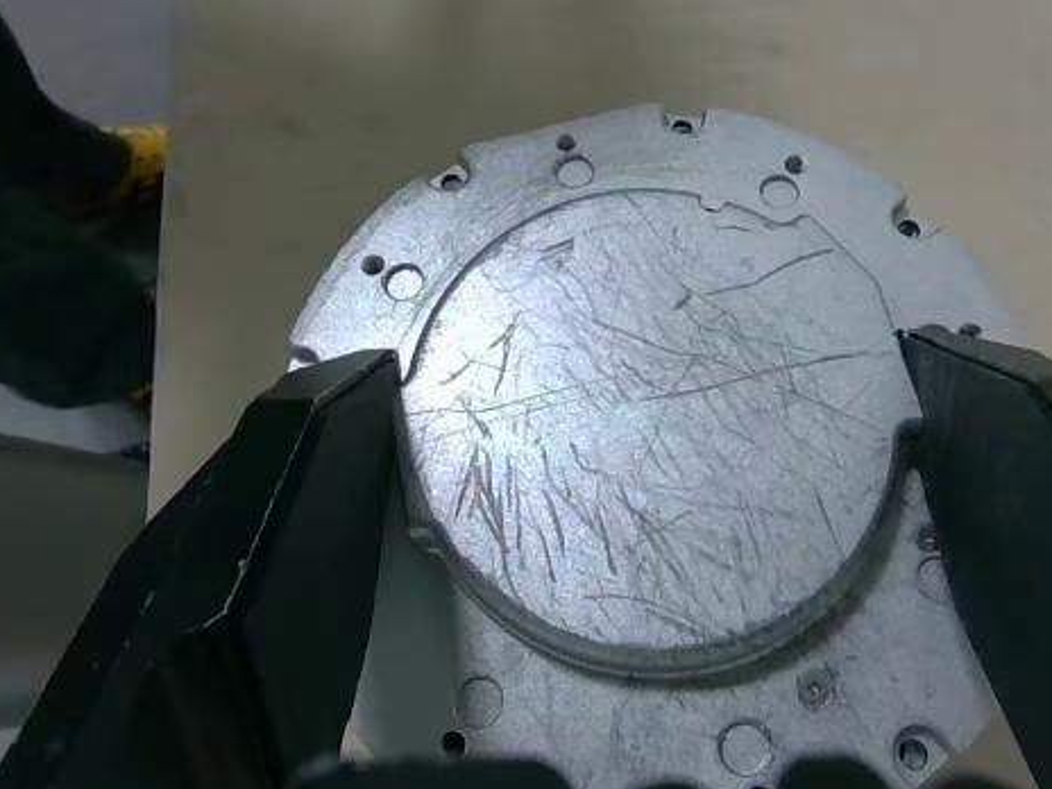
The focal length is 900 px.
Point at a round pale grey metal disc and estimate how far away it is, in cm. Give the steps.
Location: (638, 307)
Endpoints: (641, 107), (676, 775)
Size in the image = √((676 - 641)² + (775 - 107)²) = 669 px
Actual size ≈ 7.5 cm
Distance from the camera = focal length × actual size / size in the image = 900 × 7.5 / 669 = 10.1 cm
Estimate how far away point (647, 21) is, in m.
0.173
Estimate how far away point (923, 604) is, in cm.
8.8
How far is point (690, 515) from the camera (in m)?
0.090
